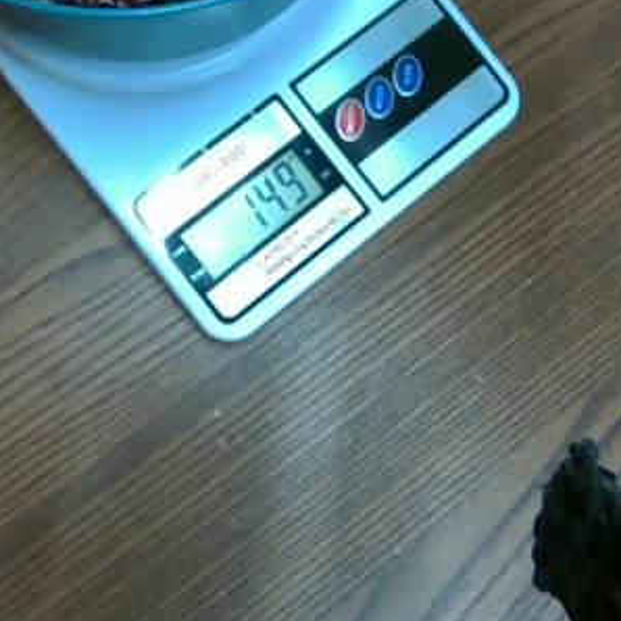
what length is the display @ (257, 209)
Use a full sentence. Based on the photo, the length of the display @ (257, 209) is estimated at 5.1 centimetres.
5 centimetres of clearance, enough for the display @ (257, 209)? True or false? true
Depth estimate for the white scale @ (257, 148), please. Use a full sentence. Along the camera's viewing axis, the white scale @ (257, 148) is 24.7 centimetres out.
